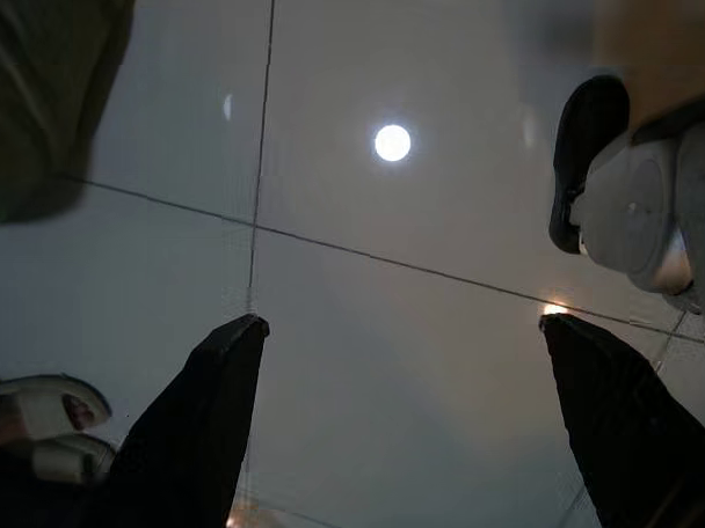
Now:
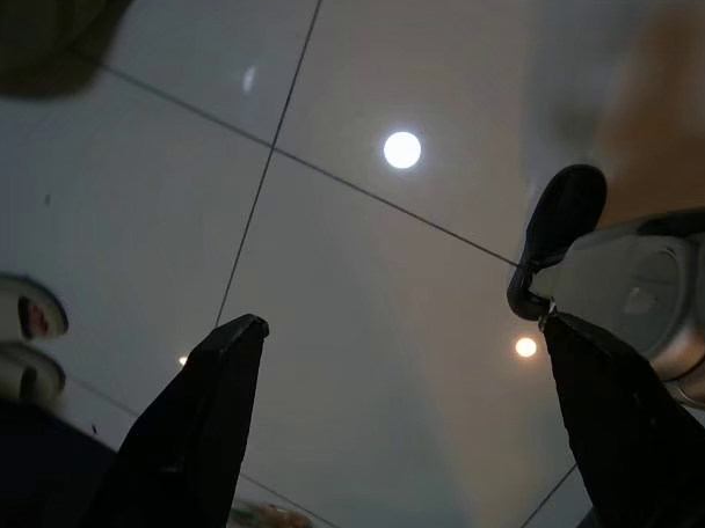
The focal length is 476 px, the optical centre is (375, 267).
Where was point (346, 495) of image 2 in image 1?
[392, 517]
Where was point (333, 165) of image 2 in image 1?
[312, 233]
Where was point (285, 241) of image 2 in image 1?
[285, 307]
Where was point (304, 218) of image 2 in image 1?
[297, 284]
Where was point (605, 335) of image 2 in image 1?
on the gripper
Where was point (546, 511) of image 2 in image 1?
hidden
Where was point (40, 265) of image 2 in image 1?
[72, 363]
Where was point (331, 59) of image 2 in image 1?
[288, 139]
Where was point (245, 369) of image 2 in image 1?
on the gripper
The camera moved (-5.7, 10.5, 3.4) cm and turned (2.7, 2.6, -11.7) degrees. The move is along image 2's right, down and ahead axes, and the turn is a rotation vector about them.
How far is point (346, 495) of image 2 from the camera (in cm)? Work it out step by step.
In image 1: (392, 517)
Lens distortion: small
Corrected for the turn = (392, 517) rotated by (-2.7, -2.6, 11.7) degrees = (316, 543)
Disparity in y = 543 - 495 = 48 px
Pixels from centre = 543 - 267 = 276 px
Depth = (focal length * move down - pixels from centre * move ahead) / disparity = (476 * 10.5 - 276 * 3.4) / 48 = (4998 - 938.4) / 48 = 4059.6 / 48 = 84.6 cm
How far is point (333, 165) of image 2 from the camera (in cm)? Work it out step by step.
In image 1: (312, 233)
Lens distortion: small
Corrected for the turn = (312, 233) rotated by (-2.7, -2.6, 11.7) degrees = (296, 241)
Disparity in y = 241 - 165 = 76 px
Pixels from centre = 241 - 267 = -26 px
Depth = (focal length * move down - pixels from centre * move ahead) / disparity = (476 * 10.5 - (-26) * 3.4) / 76 = (4998 - (-88.4)) / 76 = 5086.4 / 76 = 66.9 cm
